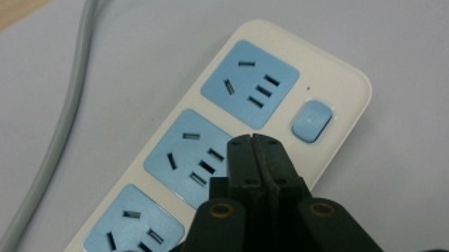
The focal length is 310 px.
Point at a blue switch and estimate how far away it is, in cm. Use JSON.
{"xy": [311, 121], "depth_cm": 13.0}
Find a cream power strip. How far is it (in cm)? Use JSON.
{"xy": [322, 75], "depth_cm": 13.6}
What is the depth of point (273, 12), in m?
0.185
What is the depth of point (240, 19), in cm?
18.6
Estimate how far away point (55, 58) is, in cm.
19.6
